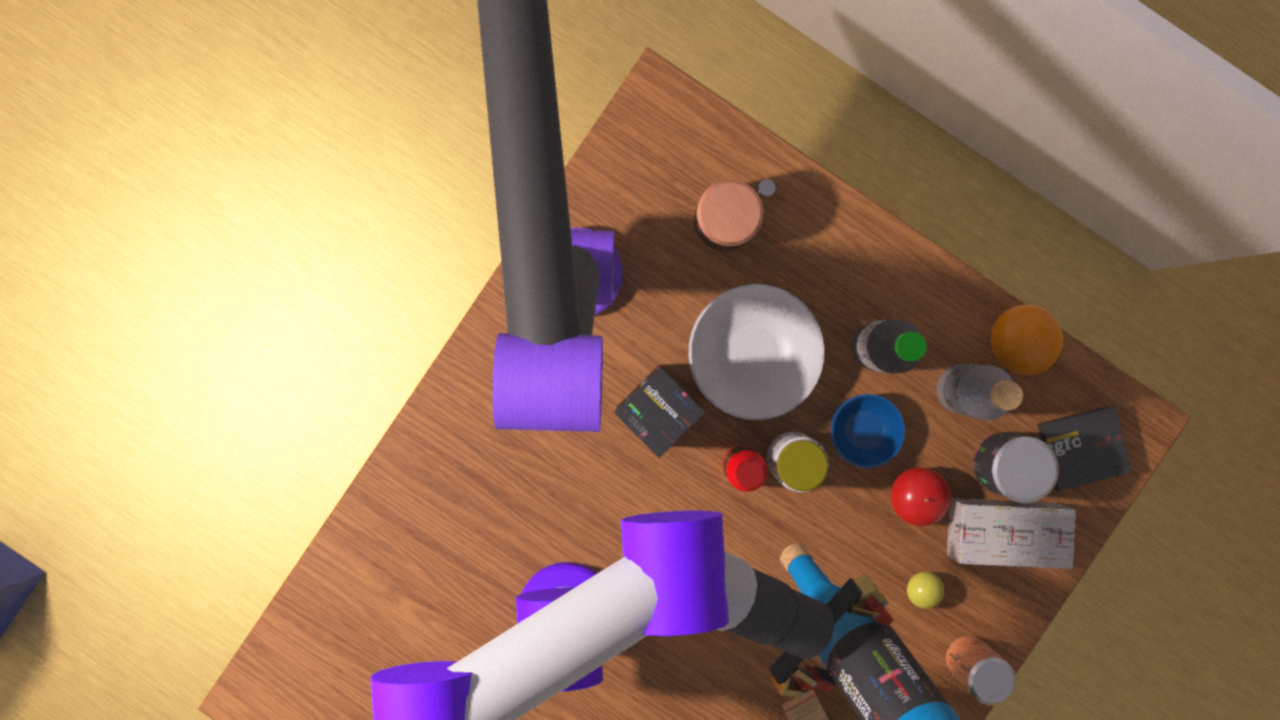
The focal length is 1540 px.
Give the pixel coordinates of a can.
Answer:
[981, 670]

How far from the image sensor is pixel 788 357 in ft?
5.98

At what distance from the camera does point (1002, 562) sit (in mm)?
1755

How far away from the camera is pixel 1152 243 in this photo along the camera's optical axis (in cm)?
228.0

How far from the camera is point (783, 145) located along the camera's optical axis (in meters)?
1.83

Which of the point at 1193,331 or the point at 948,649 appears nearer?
the point at 948,649

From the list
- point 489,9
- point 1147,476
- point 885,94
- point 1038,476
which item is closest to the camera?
point 489,9

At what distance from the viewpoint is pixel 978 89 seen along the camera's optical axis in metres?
2.11

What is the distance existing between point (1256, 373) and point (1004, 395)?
1.02 meters

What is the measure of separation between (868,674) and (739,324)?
51.8 cm

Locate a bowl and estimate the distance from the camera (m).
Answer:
[756, 352], 1.824 m

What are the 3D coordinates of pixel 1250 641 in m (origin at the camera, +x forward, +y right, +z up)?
(2.437, 0.965, -0.445)

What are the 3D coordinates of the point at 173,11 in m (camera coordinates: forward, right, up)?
(2.426, -0.734, 0.549)

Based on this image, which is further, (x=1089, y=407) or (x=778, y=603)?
(x=1089, y=407)

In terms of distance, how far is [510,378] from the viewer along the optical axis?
1.25 m

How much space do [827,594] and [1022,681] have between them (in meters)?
1.03

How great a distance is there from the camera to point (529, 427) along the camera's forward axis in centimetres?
127.6

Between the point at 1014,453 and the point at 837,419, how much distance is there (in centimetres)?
21.0

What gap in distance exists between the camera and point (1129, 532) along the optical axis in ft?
7.99
